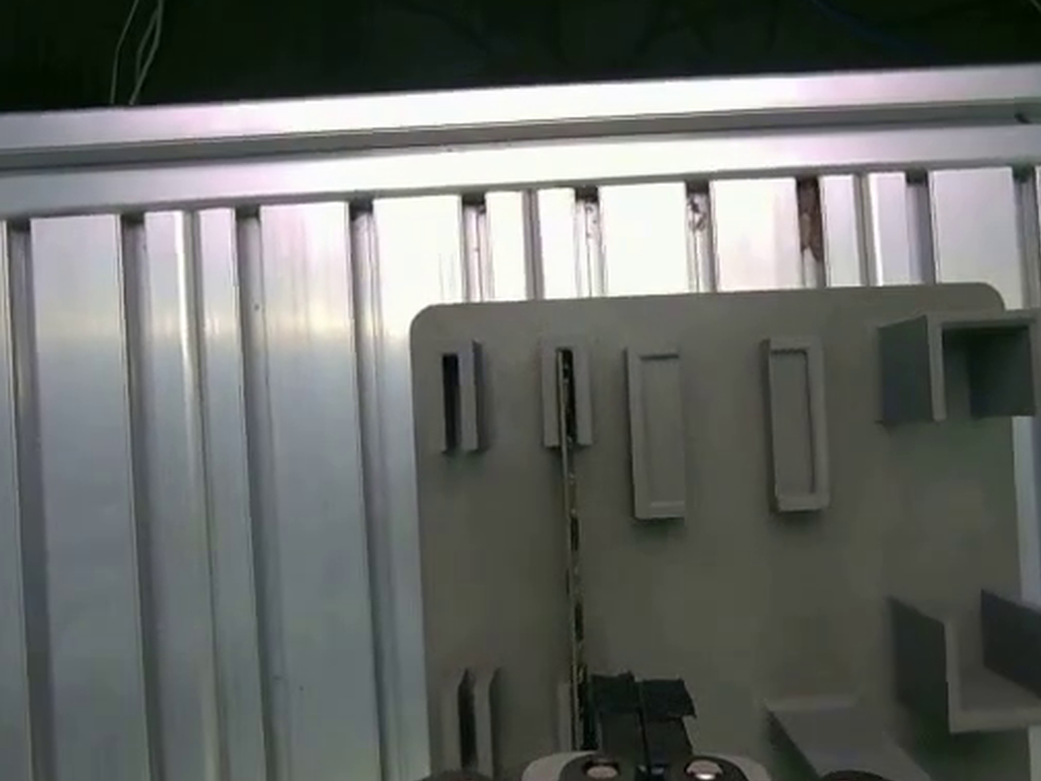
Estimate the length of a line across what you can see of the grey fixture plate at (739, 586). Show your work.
Actual span ≈ 20.7 cm
Opposite edges: (422, 539), (1017, 554)
Span in pixels = √((1017 - 422)² + (554 - 539)²) = 595 px
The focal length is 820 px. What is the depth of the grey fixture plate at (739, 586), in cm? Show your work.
Depth = focal length × actual span / span in pixels = 820 × 20.7 / 595 = 28.5 cm
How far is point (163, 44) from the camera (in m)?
1.112
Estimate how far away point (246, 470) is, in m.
0.284
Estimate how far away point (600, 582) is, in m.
0.279
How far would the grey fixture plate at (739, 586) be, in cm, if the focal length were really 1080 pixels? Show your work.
Depth = focal length × actual span / span in pixels = 1080 × 20.7 / 595 = 37.6 cm
